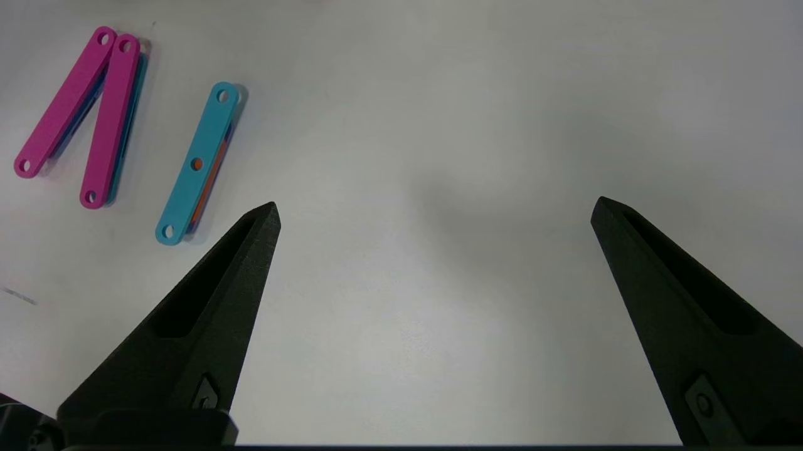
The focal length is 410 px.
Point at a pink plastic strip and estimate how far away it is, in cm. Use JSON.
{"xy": [118, 88], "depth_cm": 29.1}
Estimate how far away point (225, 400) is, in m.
0.086
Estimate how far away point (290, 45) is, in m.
0.284
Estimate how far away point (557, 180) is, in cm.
24.8
